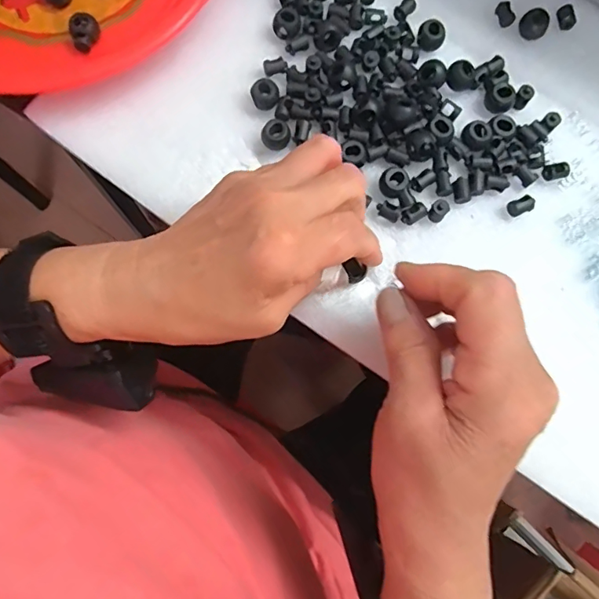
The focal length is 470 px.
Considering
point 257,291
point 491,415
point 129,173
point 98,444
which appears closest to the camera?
point 491,415

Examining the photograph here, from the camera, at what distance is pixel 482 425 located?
171 mm

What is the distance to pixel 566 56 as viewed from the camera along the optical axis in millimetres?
315

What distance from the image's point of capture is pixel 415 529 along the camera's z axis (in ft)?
0.644

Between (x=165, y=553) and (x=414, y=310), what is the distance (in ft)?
0.551

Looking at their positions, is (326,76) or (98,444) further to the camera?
(326,76)

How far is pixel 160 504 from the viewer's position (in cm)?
25.6

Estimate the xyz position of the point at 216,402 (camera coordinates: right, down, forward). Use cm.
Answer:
(-8.1, 10.0, 45.6)

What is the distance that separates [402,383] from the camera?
0.644 feet

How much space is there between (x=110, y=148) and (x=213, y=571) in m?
0.246

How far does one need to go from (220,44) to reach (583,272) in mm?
264

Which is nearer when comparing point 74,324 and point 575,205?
point 74,324

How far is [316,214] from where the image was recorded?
0.746 ft

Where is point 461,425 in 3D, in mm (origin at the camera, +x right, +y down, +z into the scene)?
(59, 46, 175)

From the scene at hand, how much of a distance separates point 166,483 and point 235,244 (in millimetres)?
156

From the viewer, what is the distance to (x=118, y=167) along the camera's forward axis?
0.288 metres

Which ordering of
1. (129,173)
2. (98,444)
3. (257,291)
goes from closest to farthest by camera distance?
(257,291), (98,444), (129,173)

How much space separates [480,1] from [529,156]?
0.117 m

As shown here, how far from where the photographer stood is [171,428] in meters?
0.330

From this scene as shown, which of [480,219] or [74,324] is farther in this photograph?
[480,219]

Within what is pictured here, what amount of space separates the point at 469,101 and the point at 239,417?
329 millimetres

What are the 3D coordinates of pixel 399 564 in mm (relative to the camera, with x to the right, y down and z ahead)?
(43, 115, 204)

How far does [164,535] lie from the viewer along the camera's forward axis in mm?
238
